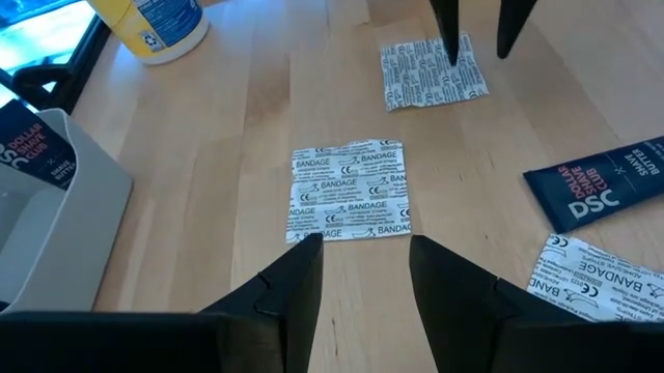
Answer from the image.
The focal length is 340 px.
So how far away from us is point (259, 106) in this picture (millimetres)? approx. 333 millimetres
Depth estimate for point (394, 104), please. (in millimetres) approx. 290 millimetres
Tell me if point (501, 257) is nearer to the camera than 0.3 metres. yes
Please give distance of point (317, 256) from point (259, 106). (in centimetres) approx. 27.4 centimetres
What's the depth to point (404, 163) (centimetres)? approx. 25.7 centimetres
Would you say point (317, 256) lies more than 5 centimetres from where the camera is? yes
